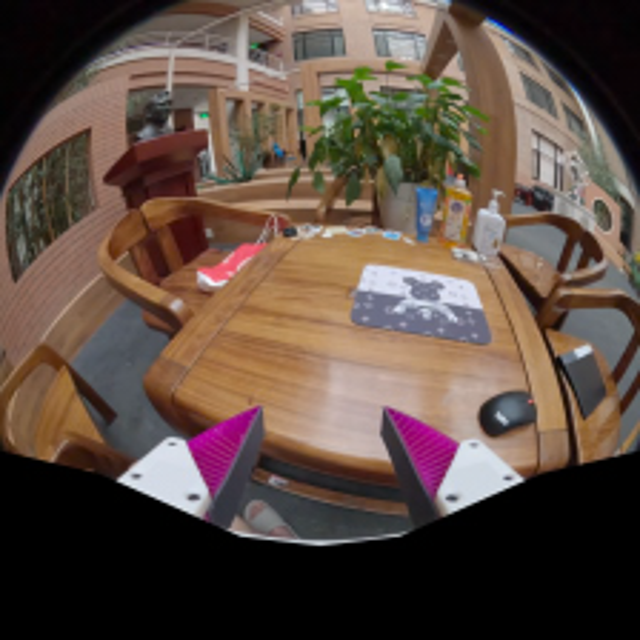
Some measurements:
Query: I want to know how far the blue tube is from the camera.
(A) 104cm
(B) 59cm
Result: B
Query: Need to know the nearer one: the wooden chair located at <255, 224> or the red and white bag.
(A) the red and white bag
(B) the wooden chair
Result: A
